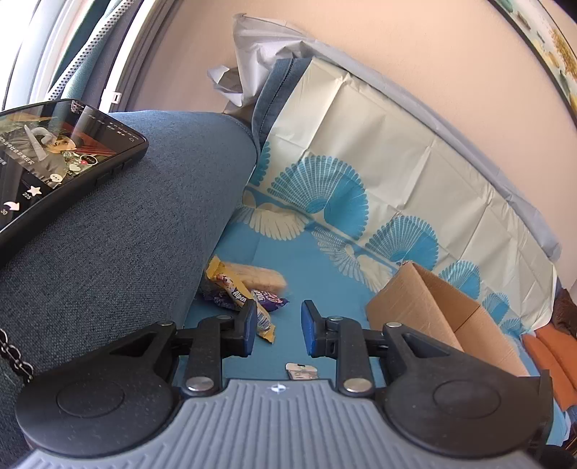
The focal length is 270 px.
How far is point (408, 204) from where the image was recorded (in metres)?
0.68

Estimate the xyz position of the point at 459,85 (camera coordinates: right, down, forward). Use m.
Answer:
(0.648, -0.563, 0.683)

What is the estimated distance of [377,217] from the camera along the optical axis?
679mm

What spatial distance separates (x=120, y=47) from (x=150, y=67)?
0.984 feet

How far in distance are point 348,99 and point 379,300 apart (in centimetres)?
48.8

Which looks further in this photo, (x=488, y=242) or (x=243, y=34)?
(x=488, y=242)

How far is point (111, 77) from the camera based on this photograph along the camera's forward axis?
0.45 meters

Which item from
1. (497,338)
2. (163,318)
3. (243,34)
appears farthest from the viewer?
(243,34)

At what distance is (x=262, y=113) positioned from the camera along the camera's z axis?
58.4cm

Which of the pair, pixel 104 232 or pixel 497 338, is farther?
pixel 497 338

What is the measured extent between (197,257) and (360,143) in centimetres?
57.7

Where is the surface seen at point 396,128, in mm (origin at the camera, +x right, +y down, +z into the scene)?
(311, -302, 627)

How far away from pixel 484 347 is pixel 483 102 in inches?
34.30

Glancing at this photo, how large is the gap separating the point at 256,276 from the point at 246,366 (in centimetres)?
13.5

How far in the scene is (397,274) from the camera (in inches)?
18.00

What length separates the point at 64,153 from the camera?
8.9cm

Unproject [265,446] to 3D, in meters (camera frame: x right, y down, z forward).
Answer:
(-0.003, 0.039, 0.040)

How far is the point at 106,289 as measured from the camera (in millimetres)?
88

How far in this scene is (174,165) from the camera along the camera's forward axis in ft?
0.62

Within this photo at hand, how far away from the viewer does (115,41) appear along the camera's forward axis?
411 millimetres

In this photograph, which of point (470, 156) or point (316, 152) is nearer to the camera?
point (316, 152)

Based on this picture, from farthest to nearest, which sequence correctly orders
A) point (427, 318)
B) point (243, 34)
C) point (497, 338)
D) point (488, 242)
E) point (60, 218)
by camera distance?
point (488, 242) > point (243, 34) > point (497, 338) > point (427, 318) > point (60, 218)

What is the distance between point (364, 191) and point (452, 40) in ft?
2.38
